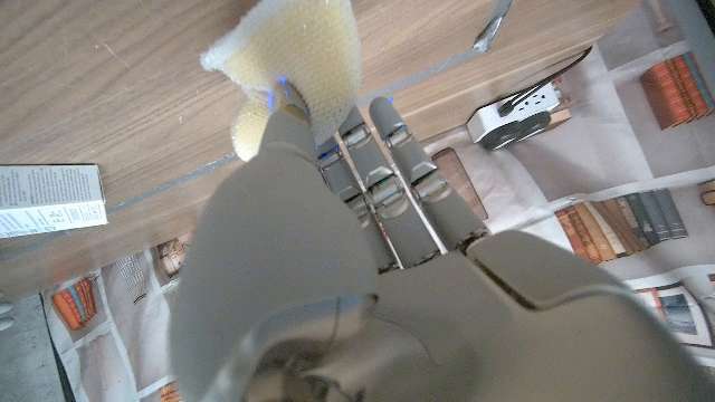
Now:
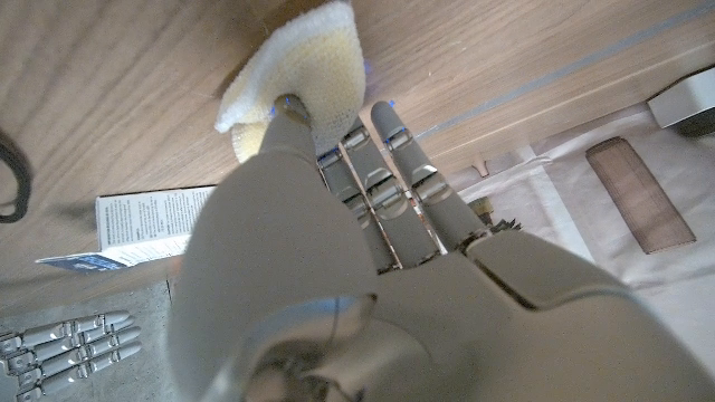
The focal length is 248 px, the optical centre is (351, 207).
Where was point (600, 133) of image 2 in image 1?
[440, 144]
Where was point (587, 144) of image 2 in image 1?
[432, 151]
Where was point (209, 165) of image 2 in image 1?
[77, 144]
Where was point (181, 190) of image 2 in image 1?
[48, 166]
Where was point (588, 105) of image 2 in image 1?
[420, 122]
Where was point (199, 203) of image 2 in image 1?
[69, 179]
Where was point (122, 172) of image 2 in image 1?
out of view
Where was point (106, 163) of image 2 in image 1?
out of view
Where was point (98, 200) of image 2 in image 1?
out of view
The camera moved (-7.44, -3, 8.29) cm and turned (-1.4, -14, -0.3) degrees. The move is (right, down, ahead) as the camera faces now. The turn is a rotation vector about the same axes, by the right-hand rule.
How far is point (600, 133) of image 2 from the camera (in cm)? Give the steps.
In image 1: (440, 144)
Lens distortion: small
Corrected for the turn = (440, 144) rotated by (1.4, 14, 0.3) degrees = (518, 129)
Parallax in x = 518 − 600 = -82 px
Pixels from centre = 518 − 351 = 167 px
Depth = (focal length × move right − pixels from centre × move ahead) ÷ parallax = (248 × (-7.44) − 167 × 8.29) ÷ (-82) = (-1845.12 − 1384.43) ÷ (-82) = -3229.55 ÷ (-82) = 39.4 cm
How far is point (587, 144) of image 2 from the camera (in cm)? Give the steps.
In image 1: (432, 151)
Lens distortion: small
Corrected for the turn = (432, 151) rotated by (1.4, 14, 0.3) degrees = (508, 138)
Parallax in x = 508 − 587 = -79 px
Pixels from centre = 508 − 351 = 157 px
Depth = (focal length × move right − pixels from centre × move ahead) ÷ parallax = (248 × (-7.44) − 157 × 8.29) ÷ (-79) = (-1845.12 − 1301.53) ÷ (-79) = -3146.65 ÷ (-79) = 39.8 cm
